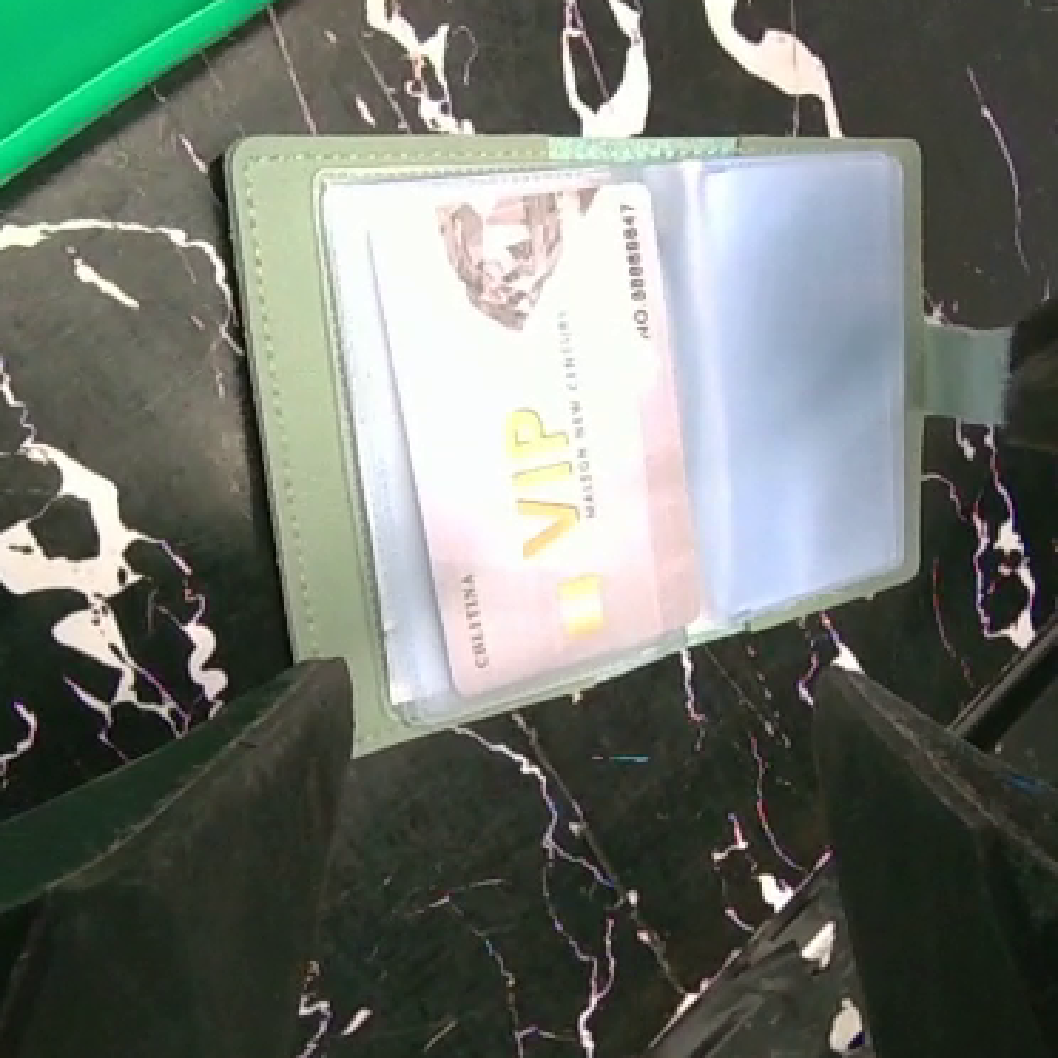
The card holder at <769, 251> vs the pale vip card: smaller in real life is the pale vip card.
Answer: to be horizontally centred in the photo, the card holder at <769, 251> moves left.
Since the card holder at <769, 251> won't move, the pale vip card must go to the right in the image to meet it.
